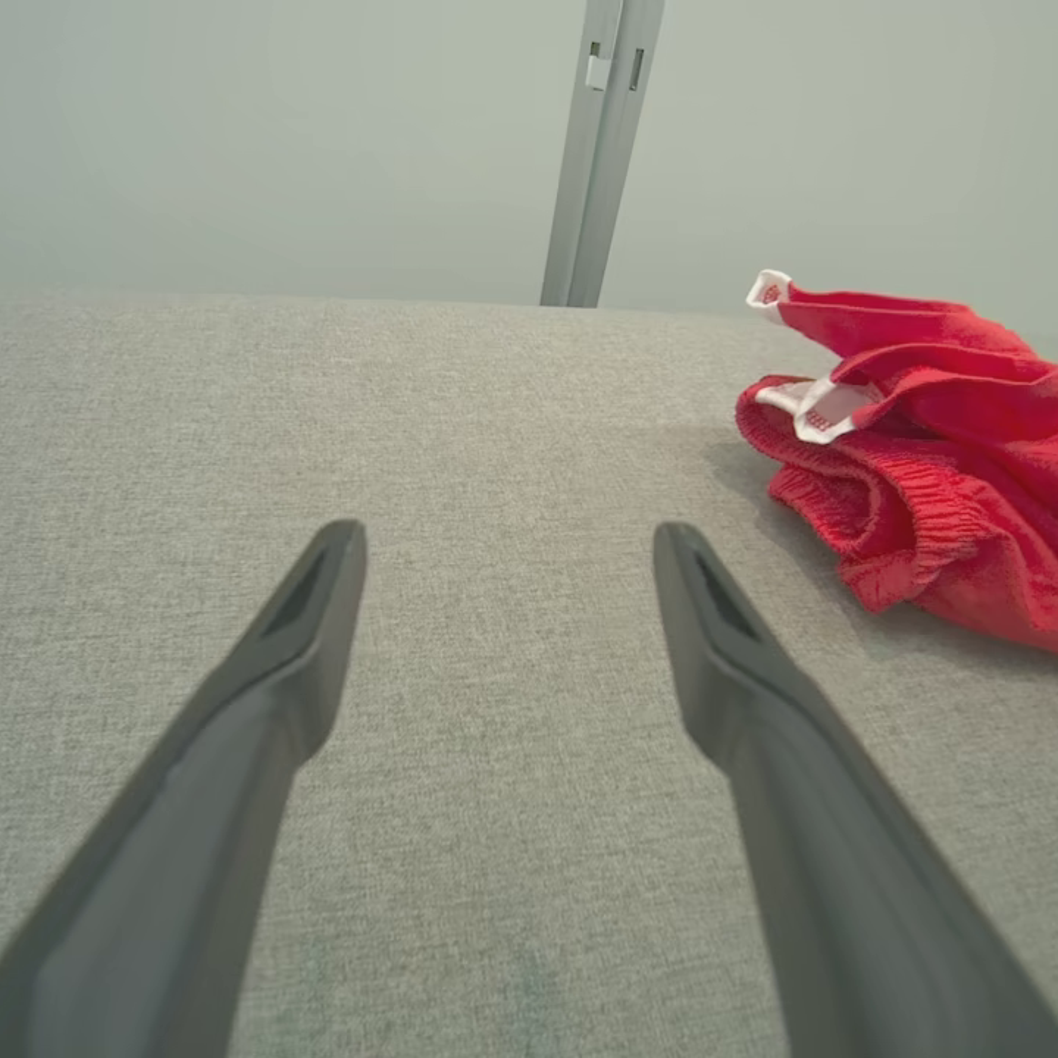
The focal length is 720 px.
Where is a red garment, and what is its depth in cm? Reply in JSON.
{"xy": [1046, 497], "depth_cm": 24.2}
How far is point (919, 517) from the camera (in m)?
0.225
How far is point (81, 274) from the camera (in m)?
0.655
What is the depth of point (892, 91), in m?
0.718
